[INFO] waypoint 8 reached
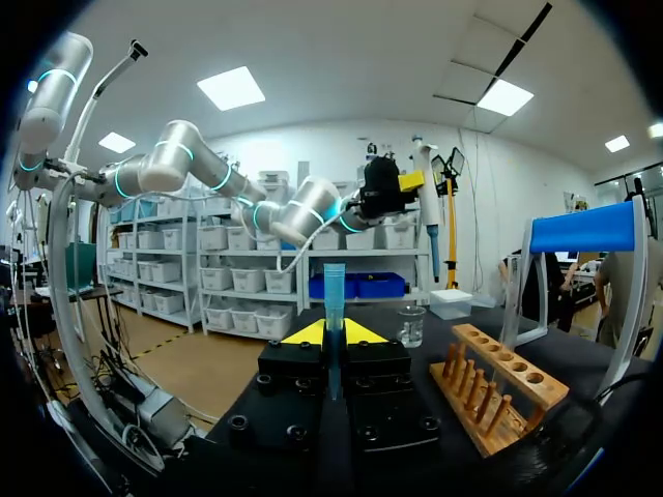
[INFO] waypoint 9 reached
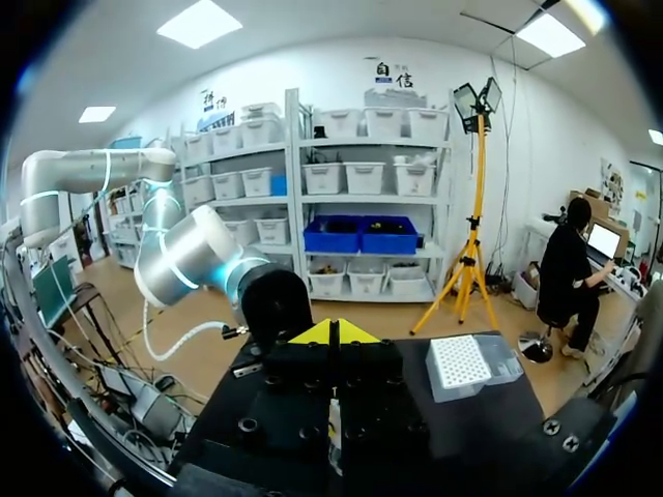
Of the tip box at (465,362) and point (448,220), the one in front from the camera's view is the tip box at (465,362).
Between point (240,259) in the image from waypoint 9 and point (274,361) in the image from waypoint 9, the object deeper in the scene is point (240,259) in the image from waypoint 9.
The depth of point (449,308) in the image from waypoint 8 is 559 millimetres.
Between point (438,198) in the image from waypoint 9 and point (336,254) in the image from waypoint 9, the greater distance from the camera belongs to point (336,254) in the image from waypoint 9.
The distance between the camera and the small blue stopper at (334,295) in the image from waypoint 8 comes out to 110 millimetres.
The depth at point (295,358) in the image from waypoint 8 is 76 millimetres.
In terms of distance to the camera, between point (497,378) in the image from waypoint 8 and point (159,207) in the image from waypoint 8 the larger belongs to point (159,207) in the image from waypoint 8.
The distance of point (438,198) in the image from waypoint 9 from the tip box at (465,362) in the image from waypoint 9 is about 1333 millimetres.
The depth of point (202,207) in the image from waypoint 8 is 2083 millimetres.
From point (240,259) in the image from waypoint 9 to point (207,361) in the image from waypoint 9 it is 1418 millimetres.
